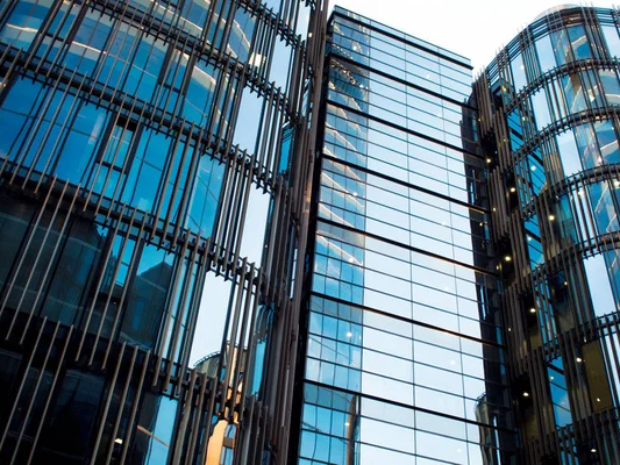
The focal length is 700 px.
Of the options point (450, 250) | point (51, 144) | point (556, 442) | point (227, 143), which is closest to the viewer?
point (51, 144)

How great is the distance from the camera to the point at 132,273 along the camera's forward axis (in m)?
15.4

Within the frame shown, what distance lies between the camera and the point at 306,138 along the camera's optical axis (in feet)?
74.8

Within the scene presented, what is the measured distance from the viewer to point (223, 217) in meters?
18.1

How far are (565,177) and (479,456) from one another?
11.7 metres

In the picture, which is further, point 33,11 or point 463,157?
point 463,157

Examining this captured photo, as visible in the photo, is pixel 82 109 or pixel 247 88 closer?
pixel 82 109

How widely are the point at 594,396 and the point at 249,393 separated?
12843mm

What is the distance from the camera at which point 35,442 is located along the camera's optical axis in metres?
12.5

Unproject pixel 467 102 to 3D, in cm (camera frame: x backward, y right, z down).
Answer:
(-3748, 841, -695)

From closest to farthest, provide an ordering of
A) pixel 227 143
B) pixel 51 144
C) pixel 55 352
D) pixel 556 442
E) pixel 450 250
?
pixel 55 352 < pixel 51 144 < pixel 227 143 < pixel 556 442 < pixel 450 250

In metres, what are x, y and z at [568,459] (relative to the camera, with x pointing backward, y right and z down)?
(-22.82, 8.40, 7.40)

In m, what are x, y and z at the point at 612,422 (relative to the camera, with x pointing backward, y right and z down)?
(-22.08, 9.51, 5.98)

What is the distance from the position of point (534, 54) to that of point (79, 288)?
26.7 meters

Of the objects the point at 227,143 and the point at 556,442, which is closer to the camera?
the point at 227,143

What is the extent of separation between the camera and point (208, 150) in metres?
18.7

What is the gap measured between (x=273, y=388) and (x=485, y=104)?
23.9 meters

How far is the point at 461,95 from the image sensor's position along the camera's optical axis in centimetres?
3760

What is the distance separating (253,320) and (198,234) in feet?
8.32

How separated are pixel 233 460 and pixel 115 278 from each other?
15.5 feet

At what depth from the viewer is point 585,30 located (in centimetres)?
3299

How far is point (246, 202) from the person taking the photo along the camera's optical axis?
61.8ft

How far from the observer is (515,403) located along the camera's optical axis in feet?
86.3
